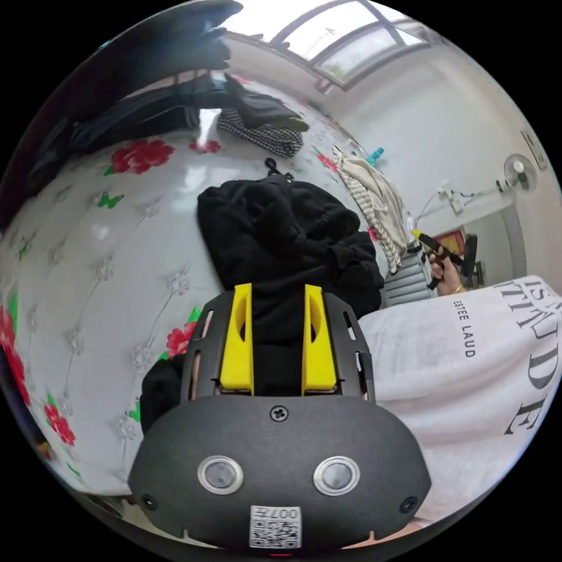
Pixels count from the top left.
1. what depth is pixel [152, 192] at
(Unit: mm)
250 mm.
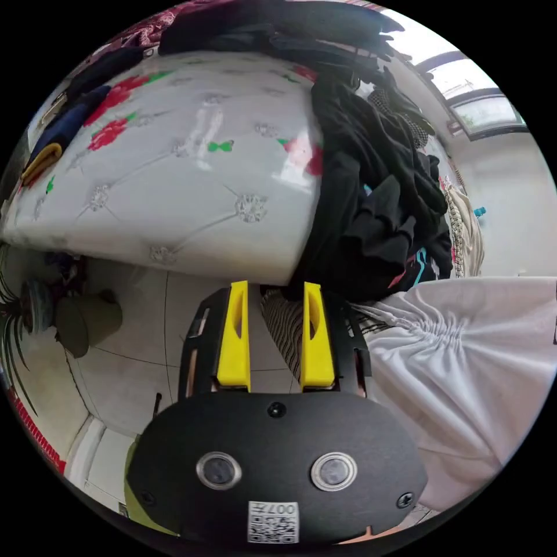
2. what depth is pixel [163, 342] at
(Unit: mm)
894 mm.
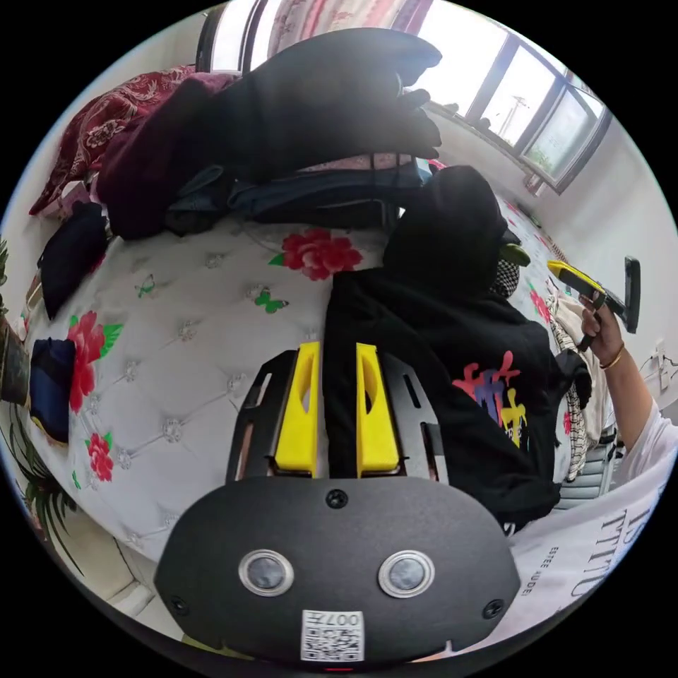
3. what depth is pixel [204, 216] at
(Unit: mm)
338 mm.
